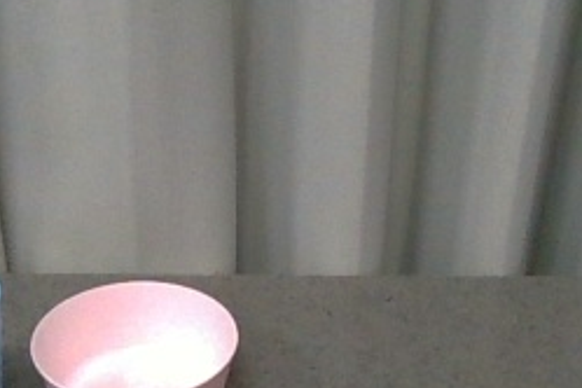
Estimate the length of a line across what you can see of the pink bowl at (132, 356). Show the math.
Real span ≈ 11.3 cm
Opposite edges: (36, 364), (230, 364)
Span in the image = 230 − 36 = 194 px
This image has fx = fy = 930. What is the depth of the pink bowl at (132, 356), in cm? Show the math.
Depth = focal length × real span / span in the image = 930 × 11.3 / 194 = 54.2 cm
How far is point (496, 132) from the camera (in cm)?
64.9
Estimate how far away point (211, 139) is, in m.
0.648
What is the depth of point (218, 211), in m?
0.682
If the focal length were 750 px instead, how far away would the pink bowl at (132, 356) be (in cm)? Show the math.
Depth = focal length × real span / span in the image = 750 × 11.3 / 194 = 43.7 cm
